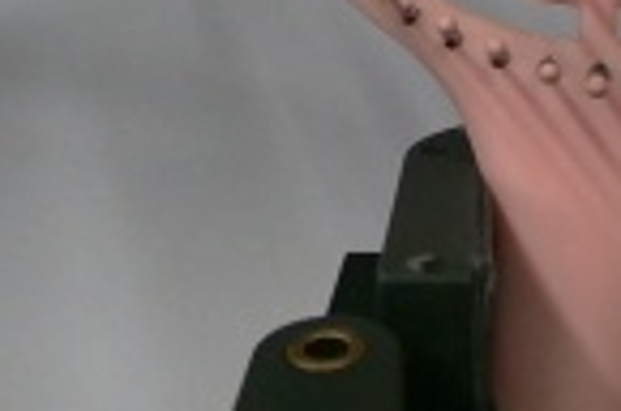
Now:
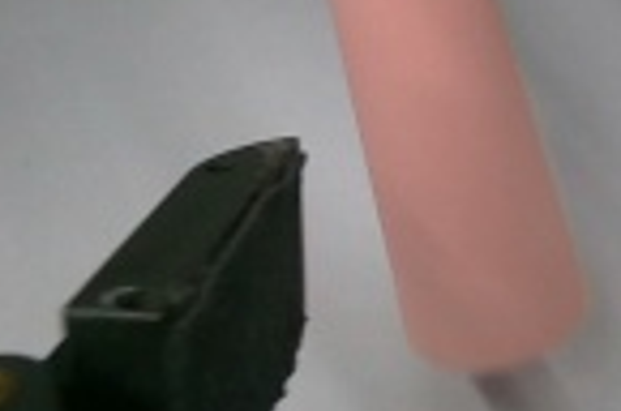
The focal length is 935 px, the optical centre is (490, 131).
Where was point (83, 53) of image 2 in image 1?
[247, 121]
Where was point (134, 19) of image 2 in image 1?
[297, 90]
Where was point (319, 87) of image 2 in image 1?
hidden
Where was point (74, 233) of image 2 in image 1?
[234, 309]
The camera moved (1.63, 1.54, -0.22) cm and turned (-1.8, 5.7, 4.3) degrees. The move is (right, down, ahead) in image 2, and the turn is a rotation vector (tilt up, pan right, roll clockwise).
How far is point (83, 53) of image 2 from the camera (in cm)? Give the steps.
Same point in image 1: (247, 121)
Lens distortion: small
Corrected for the turn = (247, 121) rotated by (1.8, -5.7, -4.3) degrees = (143, 113)
Disparity in x = 143 - 83 = 60 px
Pixels from centre = 143 - 490 = -347 px
Depth = (focal length · move right - pixels from centre · move ahead) / disparity = (935 · 1.63 - (-347) · (-0.22)) / 60 = (1524.05 - 76.34) / 60 = 1447.71 / 60 = 24.1 cm
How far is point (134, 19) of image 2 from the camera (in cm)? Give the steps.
Same point in image 1: (297, 90)
Lens distortion: small
Corrected for the turn = (297, 90) rotated by (1.8, -5.7, -4.3) degrees = (194, 78)
Disparity in x = 194 - 134 = 60 px
Pixels from centre = 194 - 490 = -296 px
Depth = (focal length · move right - pixels from centre · move ahead) / disparity = (935 · 1.63 - (-296) · (-0.22)) / 60 = (1524.05 - 65.12) / 60 = 1458.93 / 60 = 24.3 cm
